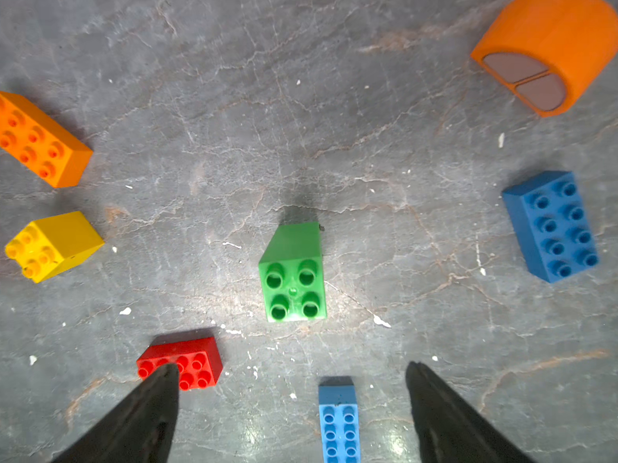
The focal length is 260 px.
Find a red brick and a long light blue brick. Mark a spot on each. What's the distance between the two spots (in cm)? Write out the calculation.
Red brick: pixel (186, 363), depth ≈ 21.8 cm
Long light blue brick: pixel (338, 424), depth ≈ 21.8 cm
Difference in the image plane ≈ 13.5 cm
Depth difference = 21.8 - 21.8 = 0.0 cm
Straight-line distance = sqrt(difference in the image plane^2 + depth difference^2) = sqrt(13.5^2 + 0.0^2) = 13.5 cm
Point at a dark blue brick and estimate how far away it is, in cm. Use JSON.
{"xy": [552, 226], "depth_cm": 17.1}
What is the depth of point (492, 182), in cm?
18.6
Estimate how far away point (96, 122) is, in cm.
19.8
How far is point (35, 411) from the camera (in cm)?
26.7
